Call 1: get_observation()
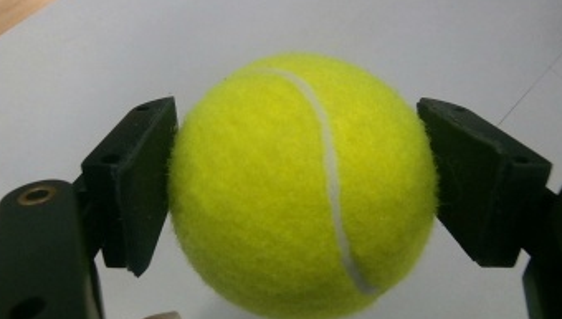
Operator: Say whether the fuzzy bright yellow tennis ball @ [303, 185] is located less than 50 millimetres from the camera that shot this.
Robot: Nope.
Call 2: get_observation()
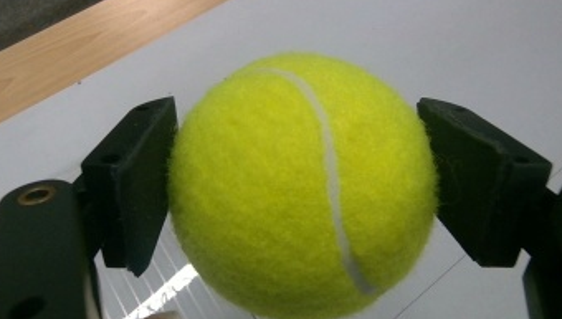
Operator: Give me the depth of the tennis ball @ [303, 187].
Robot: 77 millimetres.
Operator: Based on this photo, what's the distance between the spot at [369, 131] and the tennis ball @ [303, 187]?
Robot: 21 millimetres.
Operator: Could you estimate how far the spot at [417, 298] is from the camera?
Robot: 241 millimetres.
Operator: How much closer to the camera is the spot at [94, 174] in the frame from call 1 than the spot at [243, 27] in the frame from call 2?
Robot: 255 millimetres.
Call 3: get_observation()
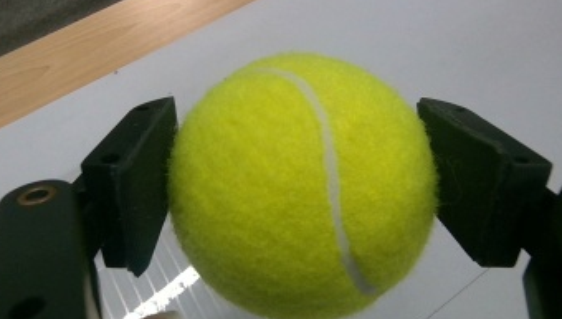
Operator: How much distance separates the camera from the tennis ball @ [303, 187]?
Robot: 77 millimetres.
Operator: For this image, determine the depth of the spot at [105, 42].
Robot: 352 millimetres.
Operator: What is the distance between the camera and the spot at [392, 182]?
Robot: 82 millimetres.
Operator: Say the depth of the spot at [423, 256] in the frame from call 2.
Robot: 251 millimetres.
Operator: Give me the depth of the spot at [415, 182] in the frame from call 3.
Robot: 86 millimetres.
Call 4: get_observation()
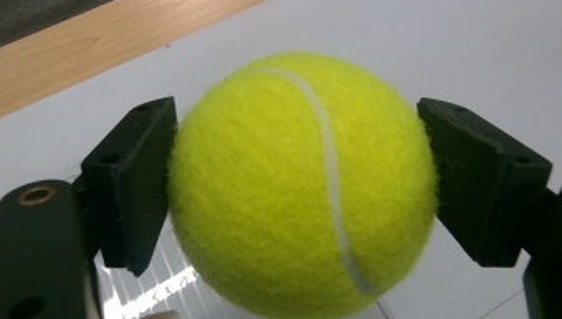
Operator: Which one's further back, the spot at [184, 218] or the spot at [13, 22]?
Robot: The spot at [13, 22].
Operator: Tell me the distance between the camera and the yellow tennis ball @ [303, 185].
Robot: 77 millimetres.
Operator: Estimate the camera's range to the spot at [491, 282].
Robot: 234 millimetres.
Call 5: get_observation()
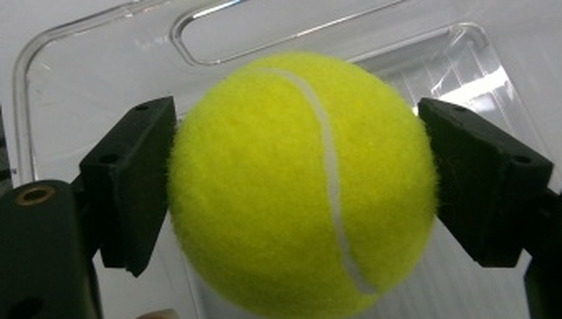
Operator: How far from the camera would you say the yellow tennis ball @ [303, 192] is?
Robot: 77 millimetres.
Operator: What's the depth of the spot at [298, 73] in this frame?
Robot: 89 millimetres.
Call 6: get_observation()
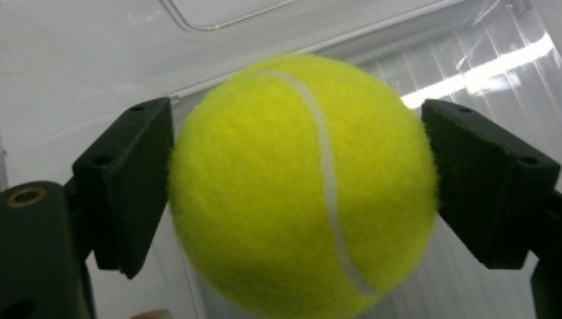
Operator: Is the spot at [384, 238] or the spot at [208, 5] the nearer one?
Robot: The spot at [384, 238].
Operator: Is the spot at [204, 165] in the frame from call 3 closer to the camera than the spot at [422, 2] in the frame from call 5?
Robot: Yep.
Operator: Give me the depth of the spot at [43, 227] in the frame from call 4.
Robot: 65 millimetres.
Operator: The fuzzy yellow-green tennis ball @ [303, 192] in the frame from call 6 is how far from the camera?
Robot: 78 millimetres.
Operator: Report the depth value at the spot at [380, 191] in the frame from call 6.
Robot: 82 millimetres.
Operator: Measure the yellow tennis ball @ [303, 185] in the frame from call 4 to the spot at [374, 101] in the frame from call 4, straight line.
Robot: 29 millimetres.
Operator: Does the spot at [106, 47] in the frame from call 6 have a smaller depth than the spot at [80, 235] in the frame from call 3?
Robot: Nope.
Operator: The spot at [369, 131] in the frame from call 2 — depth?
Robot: 84 millimetres.
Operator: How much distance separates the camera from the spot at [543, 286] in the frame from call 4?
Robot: 72 millimetres.
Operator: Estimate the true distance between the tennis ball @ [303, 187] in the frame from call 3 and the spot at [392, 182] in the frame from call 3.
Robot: 21 millimetres.
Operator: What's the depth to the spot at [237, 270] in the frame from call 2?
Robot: 82 millimetres.
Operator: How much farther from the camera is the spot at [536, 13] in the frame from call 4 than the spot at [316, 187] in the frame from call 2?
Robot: 241 millimetres.
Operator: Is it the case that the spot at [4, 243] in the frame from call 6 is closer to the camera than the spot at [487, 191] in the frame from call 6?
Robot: Yep.
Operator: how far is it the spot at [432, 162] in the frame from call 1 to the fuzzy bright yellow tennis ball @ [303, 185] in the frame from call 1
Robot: 39 millimetres.
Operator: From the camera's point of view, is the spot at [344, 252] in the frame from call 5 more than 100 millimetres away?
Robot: Nope.
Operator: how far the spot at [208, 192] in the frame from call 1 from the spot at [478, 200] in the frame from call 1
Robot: 63 millimetres.
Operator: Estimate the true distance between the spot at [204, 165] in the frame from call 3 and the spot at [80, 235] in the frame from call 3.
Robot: 31 millimetres.
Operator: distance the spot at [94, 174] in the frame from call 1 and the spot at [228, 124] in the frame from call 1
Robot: 31 millimetres.
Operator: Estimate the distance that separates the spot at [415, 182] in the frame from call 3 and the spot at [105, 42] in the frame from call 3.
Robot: 360 millimetres.
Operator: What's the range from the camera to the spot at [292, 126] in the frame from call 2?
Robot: 81 millimetres.
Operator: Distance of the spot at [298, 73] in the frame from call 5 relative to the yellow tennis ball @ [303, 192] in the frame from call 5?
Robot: 31 millimetres.
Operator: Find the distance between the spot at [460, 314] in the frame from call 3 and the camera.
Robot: 237 millimetres.
